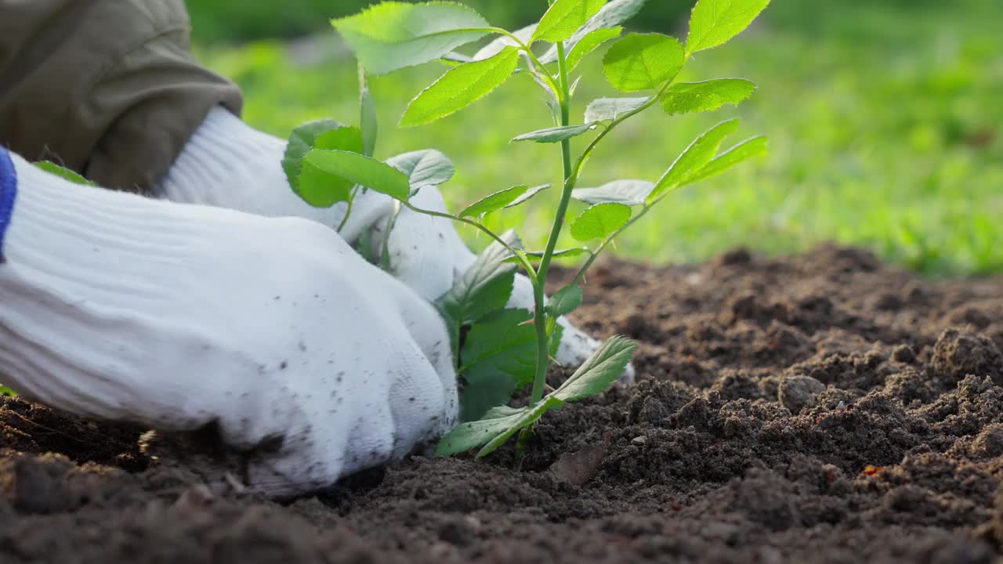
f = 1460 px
In the real world, the longest dimension of the green leaf at [461, 88] is about 4.7cm.
The estimated width of the pale underside of leaf at [482, 285] is 2.1cm.
In the real world, the longest dimension of the pale underside of leaf at [482, 285] is about 4.4cm.
Measured from the camera, the thorny stem at [551, 241] is 53.8cm away.
The camera sees the white glove at [266, 192] at a depth of 66.1cm.
